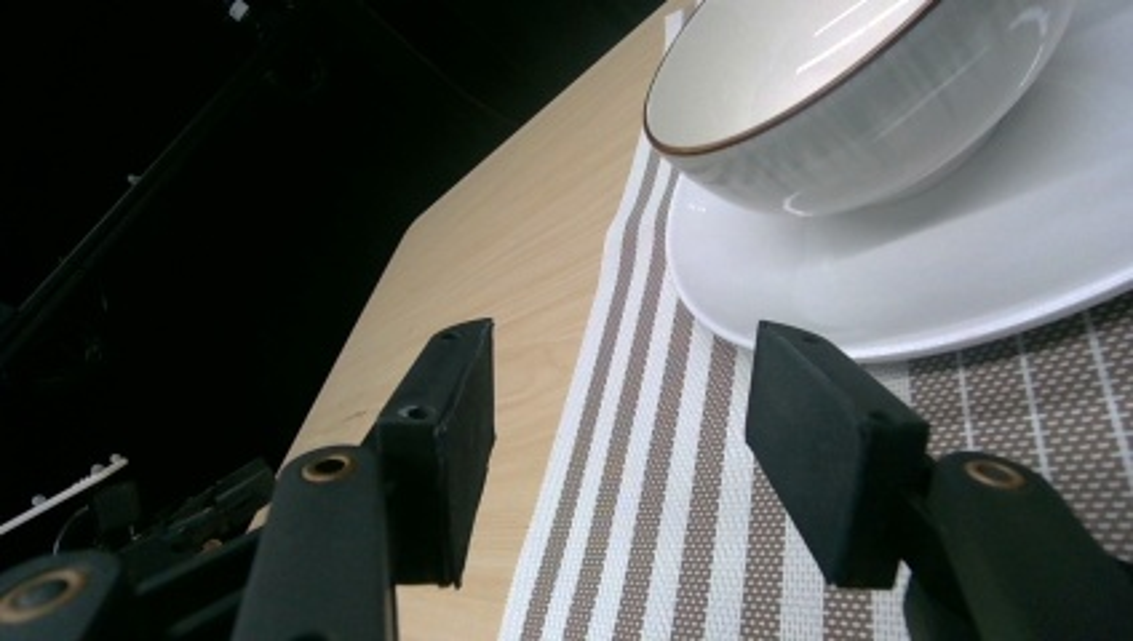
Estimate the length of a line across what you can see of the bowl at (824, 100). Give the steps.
True size ≈ 10.0 cm
Opposite edges: (645, 108), (1011, 108)
Apparent size = 1011 − 645 = 366 px
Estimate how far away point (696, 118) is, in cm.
19.8
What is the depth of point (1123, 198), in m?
0.130
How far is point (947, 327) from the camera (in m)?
0.133
